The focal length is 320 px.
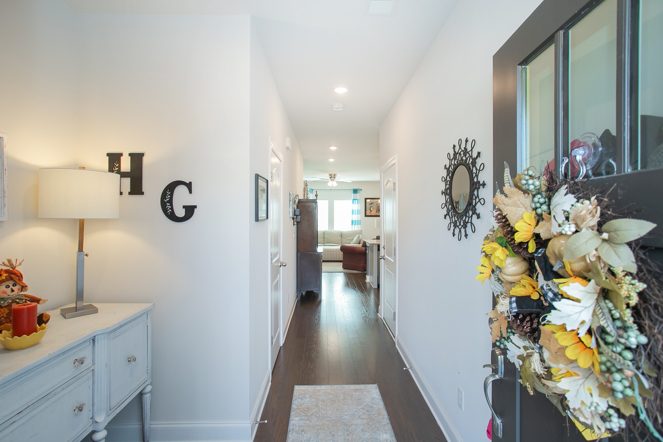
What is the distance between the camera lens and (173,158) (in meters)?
1.96

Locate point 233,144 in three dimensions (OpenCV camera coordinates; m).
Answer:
(-0.60, -0.47, 1.96)

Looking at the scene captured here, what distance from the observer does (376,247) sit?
6590 millimetres

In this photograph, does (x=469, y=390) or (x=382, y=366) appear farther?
(x=382, y=366)

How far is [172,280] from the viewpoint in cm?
196

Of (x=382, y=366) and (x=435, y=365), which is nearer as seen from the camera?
(x=435, y=365)

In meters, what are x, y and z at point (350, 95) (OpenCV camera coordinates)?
(0.20, -1.29, 3.29)

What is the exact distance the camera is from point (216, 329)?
196 centimetres

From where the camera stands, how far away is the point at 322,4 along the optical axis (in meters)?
1.86

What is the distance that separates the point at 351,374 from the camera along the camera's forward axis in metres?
2.79

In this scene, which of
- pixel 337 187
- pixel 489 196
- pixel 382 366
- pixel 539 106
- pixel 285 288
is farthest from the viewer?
pixel 337 187

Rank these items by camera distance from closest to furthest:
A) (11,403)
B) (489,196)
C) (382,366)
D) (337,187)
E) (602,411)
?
(602,411)
(11,403)
(489,196)
(382,366)
(337,187)

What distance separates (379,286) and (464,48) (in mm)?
4686

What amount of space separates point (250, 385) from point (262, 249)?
3.03ft

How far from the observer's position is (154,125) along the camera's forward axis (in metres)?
1.96

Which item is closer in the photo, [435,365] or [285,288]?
[435,365]

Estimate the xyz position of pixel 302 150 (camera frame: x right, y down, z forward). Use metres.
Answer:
(-0.55, -1.35, 6.12)

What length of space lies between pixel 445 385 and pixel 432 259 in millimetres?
826

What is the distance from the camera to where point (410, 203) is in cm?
290

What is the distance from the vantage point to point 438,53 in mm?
2191

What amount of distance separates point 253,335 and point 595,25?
2.12 metres

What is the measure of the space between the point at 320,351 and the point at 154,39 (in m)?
2.95

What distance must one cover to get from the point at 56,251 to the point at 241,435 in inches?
60.2
